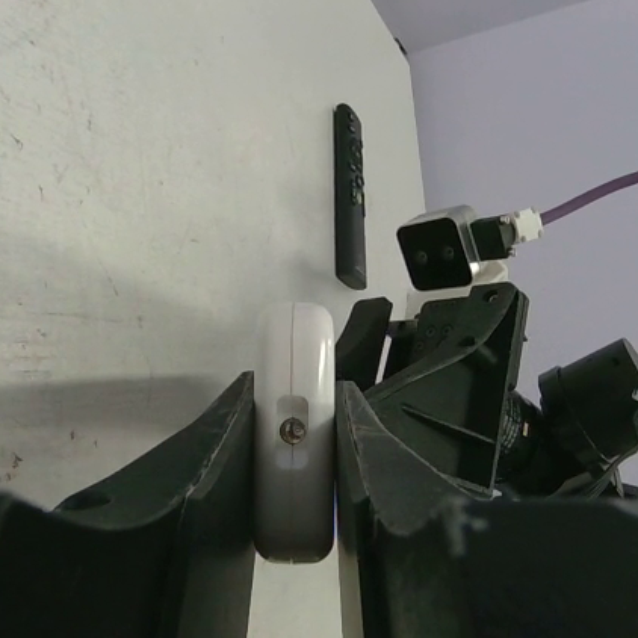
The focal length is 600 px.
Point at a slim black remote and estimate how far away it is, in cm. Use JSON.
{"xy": [348, 156], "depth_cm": 47.8}
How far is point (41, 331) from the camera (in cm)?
19.9
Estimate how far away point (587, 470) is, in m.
0.317
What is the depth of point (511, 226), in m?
0.330
